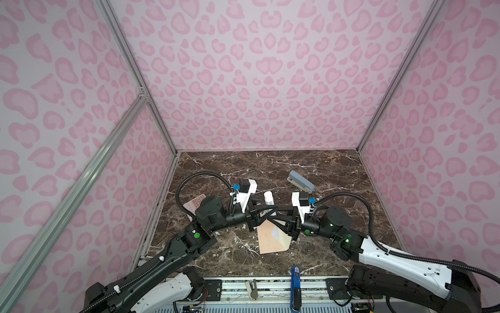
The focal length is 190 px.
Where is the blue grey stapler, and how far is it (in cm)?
(294, 178), 103.2 cm
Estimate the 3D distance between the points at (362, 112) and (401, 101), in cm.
18.6
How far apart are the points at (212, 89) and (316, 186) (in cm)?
73.8
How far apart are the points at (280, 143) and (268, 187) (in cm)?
32.3
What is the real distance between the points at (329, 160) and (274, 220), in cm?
71.6
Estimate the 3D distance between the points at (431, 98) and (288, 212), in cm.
73.7
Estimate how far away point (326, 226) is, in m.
0.536
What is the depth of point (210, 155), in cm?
121.1
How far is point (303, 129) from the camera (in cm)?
115.9
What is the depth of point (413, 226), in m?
0.867
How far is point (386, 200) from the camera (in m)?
1.044
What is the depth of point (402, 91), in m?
0.911
